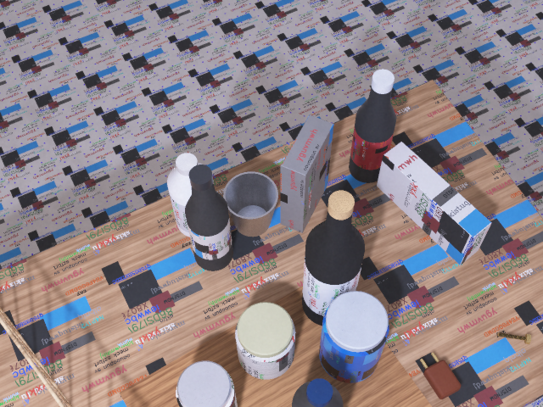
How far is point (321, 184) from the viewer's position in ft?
3.97

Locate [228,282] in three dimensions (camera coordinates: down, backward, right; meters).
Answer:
(0.120, -1.176, -0.065)

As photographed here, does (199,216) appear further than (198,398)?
Yes

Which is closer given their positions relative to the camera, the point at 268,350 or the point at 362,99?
the point at 268,350

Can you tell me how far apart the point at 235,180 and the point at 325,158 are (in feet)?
0.46

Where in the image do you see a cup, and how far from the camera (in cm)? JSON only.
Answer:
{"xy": [251, 202], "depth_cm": 123.2}

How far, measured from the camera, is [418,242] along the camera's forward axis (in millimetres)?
1208

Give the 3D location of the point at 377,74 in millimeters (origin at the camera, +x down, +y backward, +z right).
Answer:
(-179, -1079, 146)

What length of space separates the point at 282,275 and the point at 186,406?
0.29 meters

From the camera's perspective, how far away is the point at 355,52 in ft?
8.20

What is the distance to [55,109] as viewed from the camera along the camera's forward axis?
2.40 metres

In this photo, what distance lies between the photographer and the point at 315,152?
3.564 ft

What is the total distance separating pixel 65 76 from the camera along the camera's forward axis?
2.46m

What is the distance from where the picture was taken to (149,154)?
7.586 feet

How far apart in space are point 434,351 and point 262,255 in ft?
0.96

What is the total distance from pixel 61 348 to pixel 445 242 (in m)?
0.59

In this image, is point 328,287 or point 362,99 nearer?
point 328,287

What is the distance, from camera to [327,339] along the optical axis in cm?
100.2
